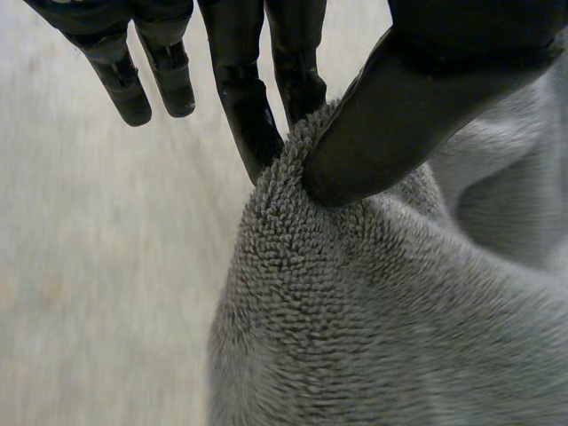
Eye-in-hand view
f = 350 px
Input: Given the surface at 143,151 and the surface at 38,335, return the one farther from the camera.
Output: surface at 143,151
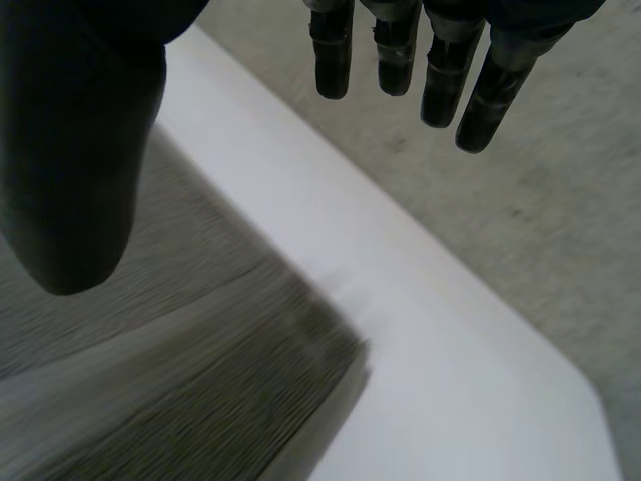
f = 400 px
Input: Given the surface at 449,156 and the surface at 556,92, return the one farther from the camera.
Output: surface at 449,156
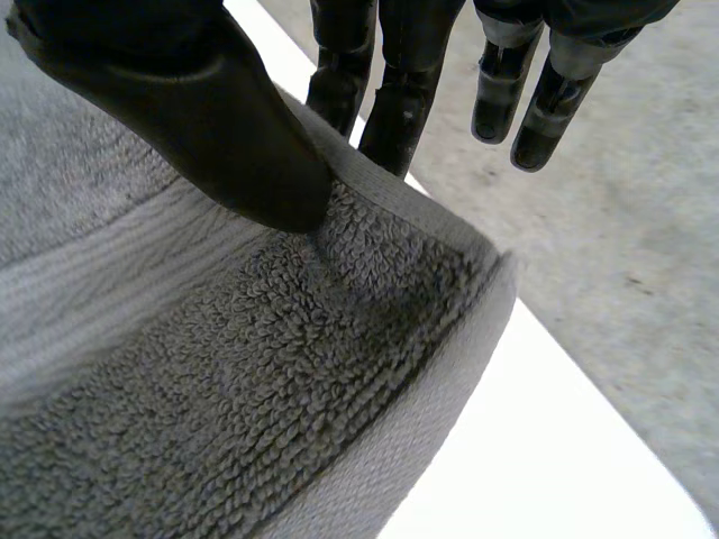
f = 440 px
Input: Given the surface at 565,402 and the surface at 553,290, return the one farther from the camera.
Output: surface at 553,290
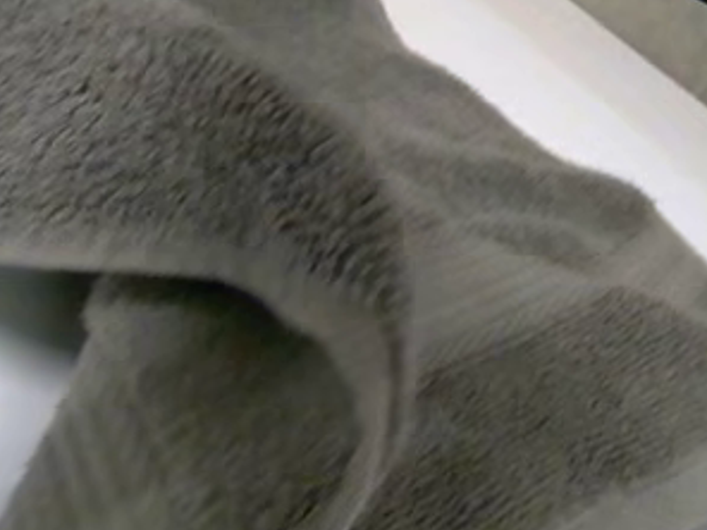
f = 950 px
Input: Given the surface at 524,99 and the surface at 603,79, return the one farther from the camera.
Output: surface at 603,79
